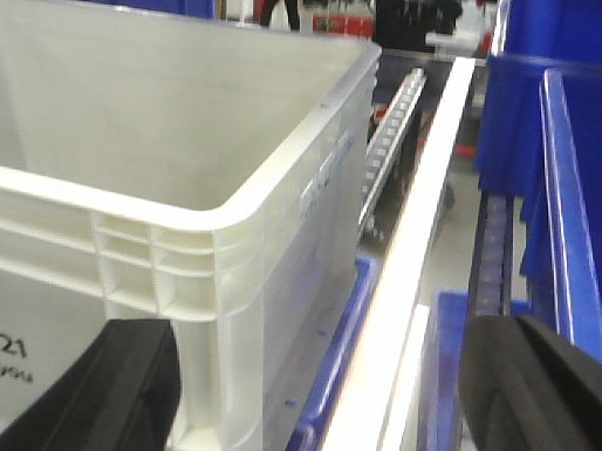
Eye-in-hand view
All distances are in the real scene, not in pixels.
how far is it pixel x=599, y=437 to pixel x=421, y=77
A rough figure will do. -> approx. 41 in
Which has the lower depth value, pixel x=421, y=77 or pixel x=536, y=334? -> pixel x=536, y=334
quick check: pixel x=68, y=88 or pixel x=330, y=151 closer to cam? -> pixel x=330, y=151
Is pixel x=599, y=437 nearer to the point the photo was taken from than pixel x=278, y=272? -> yes
I'd like the distance from the camera to pixel x=224, y=157. A rough figure will do. -> approx. 22 in
Pixel x=536, y=334 from pixel x=224, y=157, distance? A rough figure will do. -> approx. 19 in
